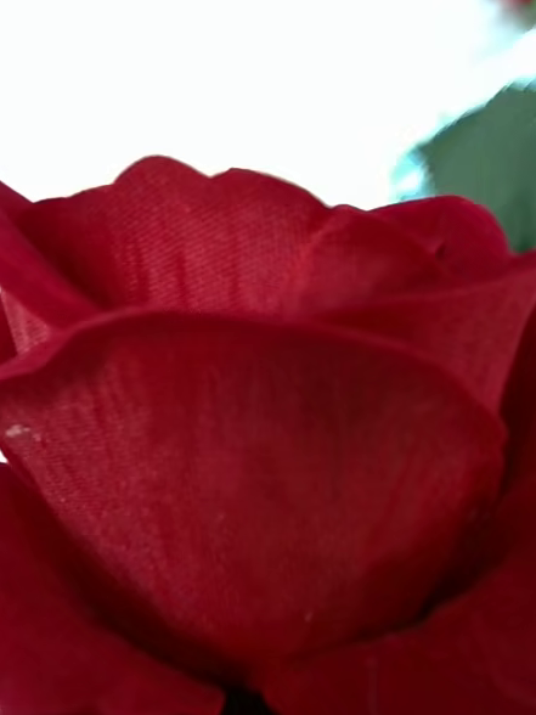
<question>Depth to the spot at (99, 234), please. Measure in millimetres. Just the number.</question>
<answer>68</answer>
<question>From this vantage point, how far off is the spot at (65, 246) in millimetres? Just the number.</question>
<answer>69</answer>
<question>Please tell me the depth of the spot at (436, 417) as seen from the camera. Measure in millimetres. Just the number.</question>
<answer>65</answer>
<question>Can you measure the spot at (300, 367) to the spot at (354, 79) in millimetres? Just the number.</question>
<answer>293</answer>
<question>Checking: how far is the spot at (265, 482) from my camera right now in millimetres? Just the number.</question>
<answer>63</answer>
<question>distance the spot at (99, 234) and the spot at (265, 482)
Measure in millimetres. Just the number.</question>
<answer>42</answer>
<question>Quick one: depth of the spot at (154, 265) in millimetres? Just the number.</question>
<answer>66</answer>
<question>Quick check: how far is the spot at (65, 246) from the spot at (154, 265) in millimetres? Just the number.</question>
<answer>15</answer>
